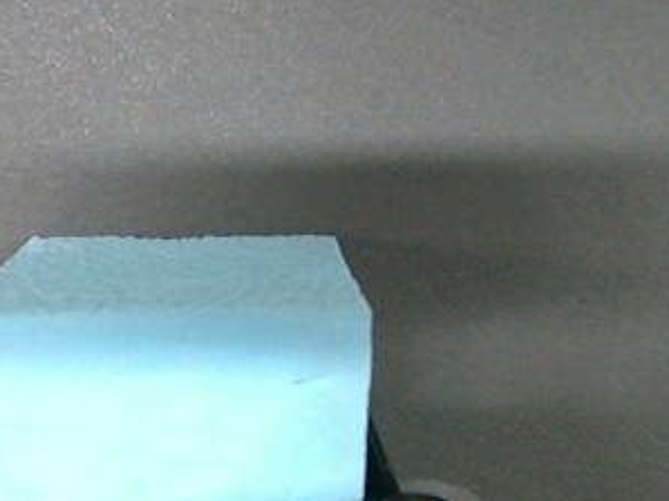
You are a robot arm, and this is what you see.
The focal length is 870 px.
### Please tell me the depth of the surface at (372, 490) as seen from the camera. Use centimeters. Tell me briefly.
13.1 cm or so.

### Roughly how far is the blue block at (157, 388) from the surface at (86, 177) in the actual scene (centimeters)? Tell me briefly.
Somewhere around 6.3 cm.

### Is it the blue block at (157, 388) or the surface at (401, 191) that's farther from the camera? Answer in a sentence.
I'd go with the surface at (401, 191).

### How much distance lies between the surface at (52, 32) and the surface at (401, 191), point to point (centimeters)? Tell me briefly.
Roughly 7.3 cm in a straight line.

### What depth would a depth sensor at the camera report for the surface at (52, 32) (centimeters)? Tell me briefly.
15.6 cm, roughly.

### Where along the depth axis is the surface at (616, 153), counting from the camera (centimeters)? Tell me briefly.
17.1 cm, roughly.

